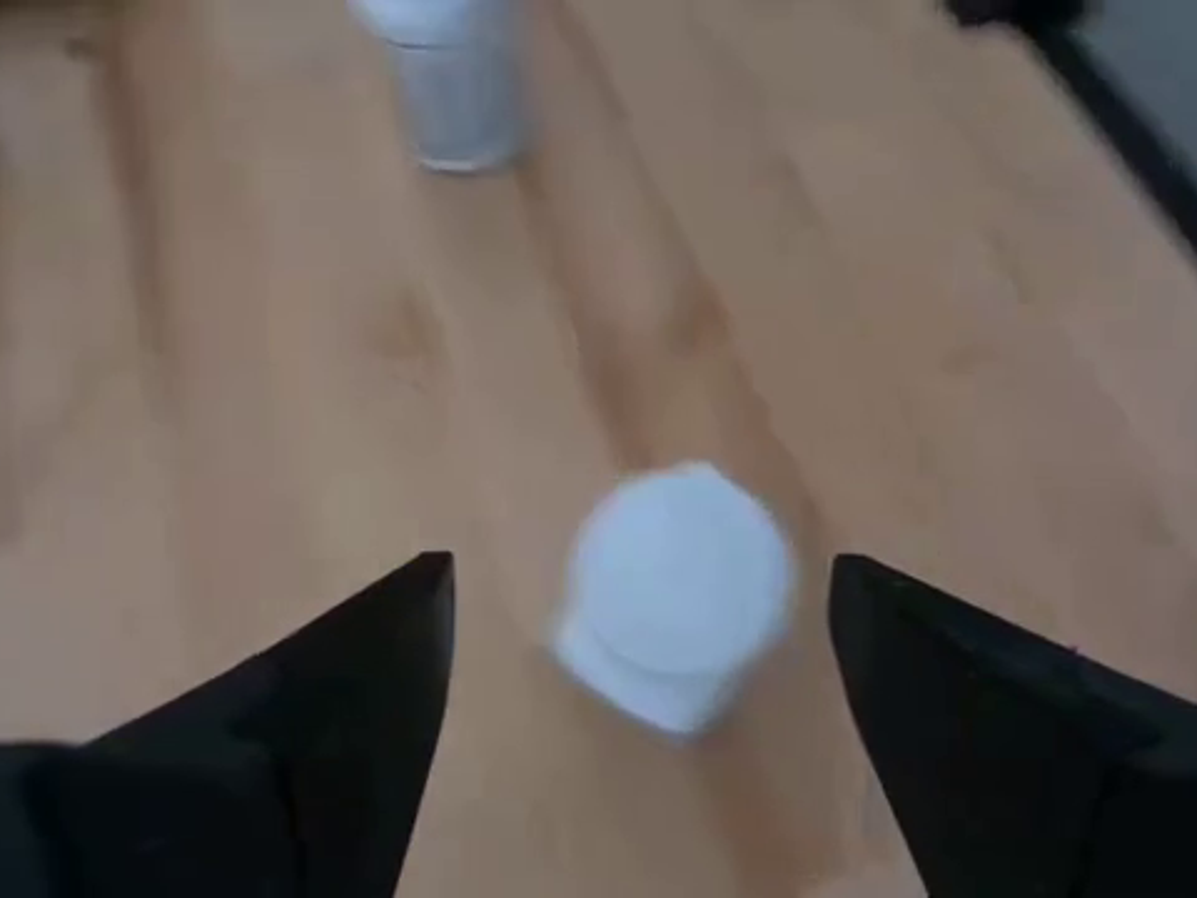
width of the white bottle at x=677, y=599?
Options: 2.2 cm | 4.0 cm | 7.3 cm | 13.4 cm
4.0 cm
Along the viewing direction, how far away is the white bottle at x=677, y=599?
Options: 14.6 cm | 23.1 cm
14.6 cm
